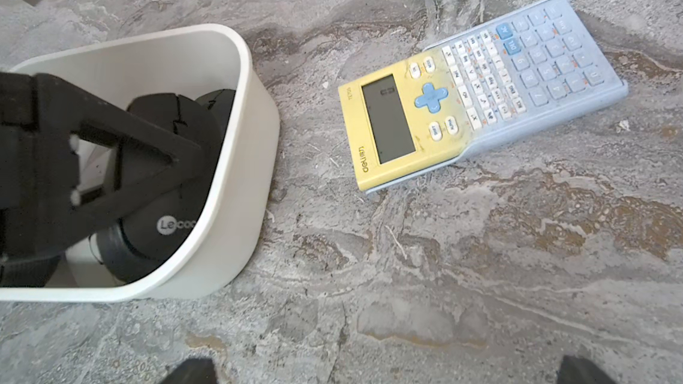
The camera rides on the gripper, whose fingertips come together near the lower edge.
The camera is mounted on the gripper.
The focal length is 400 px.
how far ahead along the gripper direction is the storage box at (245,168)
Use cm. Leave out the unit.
14.5
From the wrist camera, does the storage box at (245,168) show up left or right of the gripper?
left
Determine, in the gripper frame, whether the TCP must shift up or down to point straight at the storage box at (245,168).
down
